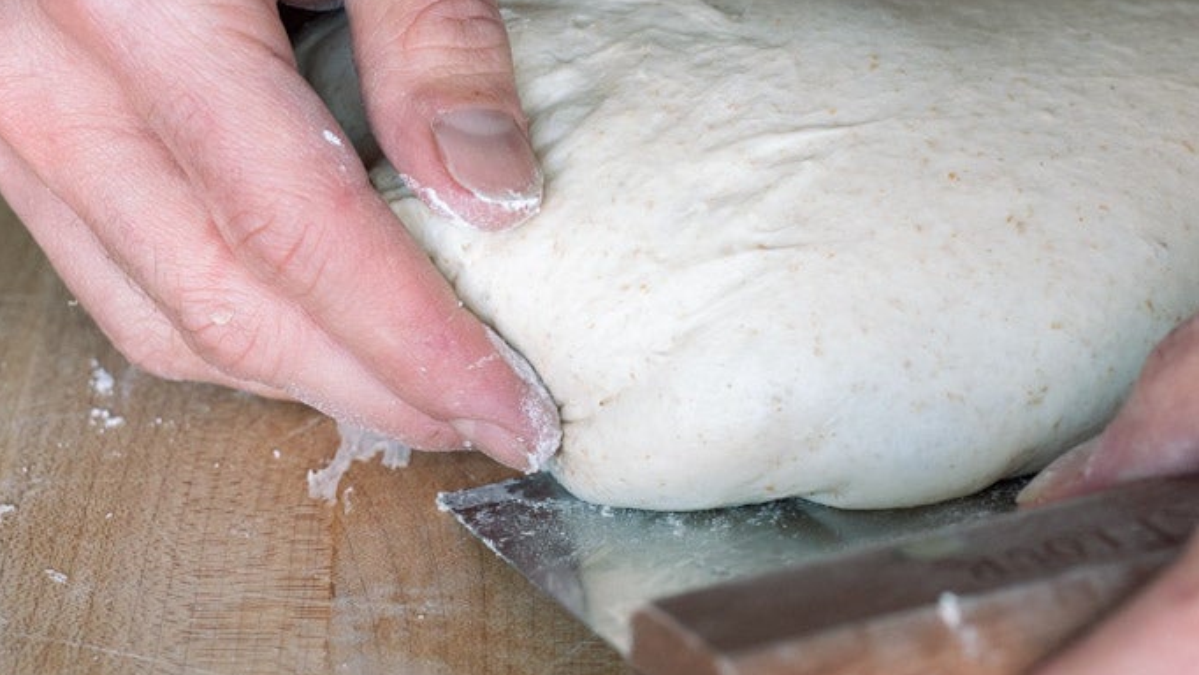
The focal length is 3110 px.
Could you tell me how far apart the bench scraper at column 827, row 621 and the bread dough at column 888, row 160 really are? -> 0.127 m.
